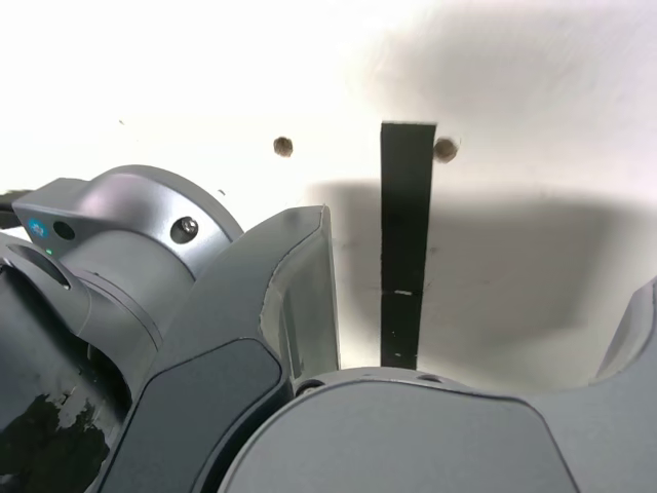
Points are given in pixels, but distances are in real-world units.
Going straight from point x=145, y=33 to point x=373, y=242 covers 4.9 inches.
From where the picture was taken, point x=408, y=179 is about 6.2 inches away.
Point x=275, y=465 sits 2.1 inches from the camera.
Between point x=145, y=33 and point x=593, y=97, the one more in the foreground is point x=593, y=97.
